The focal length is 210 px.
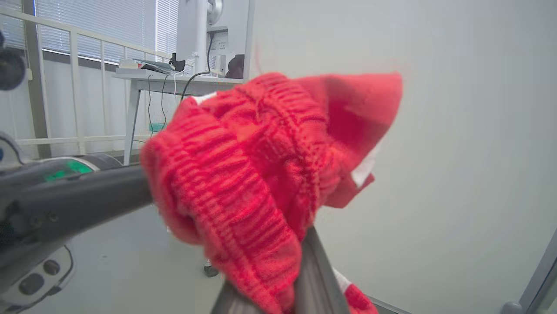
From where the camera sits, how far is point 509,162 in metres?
0.45

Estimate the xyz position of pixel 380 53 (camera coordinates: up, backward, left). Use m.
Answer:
(0.278, -0.565, -0.279)

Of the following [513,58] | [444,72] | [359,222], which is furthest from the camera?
[359,222]

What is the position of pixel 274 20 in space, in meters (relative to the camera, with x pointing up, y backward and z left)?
(0.442, -0.681, 0.008)

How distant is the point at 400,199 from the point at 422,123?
0.690 feet

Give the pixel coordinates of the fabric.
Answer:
[261,174]

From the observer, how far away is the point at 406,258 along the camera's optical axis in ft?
1.93

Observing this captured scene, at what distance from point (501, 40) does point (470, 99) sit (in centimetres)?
12.9

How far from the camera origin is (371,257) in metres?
0.64

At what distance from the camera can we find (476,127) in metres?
0.49

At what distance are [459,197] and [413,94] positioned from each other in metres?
0.28

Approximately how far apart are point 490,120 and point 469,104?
5.4cm

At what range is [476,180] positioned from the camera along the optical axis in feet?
1.62

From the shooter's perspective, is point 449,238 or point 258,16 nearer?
point 449,238

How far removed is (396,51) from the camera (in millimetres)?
548

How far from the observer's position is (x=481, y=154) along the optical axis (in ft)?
1.60

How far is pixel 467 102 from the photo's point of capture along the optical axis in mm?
493

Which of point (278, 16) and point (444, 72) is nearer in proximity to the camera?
point (444, 72)
